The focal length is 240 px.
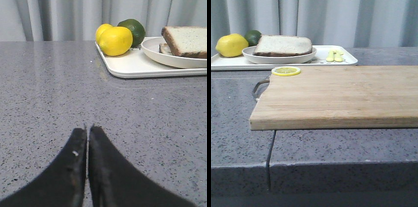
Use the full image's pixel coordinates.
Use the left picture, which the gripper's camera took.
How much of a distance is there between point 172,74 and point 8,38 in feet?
1.548

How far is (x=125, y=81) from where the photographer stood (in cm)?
41.1

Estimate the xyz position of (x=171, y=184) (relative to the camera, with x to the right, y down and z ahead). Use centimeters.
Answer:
(5.6, 6.7, 21.1)

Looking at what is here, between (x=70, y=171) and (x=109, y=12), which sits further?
(x=109, y=12)

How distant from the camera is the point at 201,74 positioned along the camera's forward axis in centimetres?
44.0

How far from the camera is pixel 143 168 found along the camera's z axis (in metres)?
0.227

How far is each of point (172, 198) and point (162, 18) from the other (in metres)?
0.708

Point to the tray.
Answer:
[135,68]

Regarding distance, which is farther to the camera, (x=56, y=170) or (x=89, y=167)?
(x=89, y=167)

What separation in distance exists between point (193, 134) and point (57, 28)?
0.536 meters

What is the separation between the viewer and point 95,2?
0.658 metres

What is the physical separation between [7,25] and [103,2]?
0.919ft

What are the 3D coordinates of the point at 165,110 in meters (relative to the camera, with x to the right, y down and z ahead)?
(0.081, 0.009, 0.324)

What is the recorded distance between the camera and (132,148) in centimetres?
25.1

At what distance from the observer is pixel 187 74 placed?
433 millimetres

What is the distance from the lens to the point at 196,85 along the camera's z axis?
1.320 ft

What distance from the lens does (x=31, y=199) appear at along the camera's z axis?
0.203 ft

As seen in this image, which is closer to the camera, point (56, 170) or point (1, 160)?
point (56, 170)
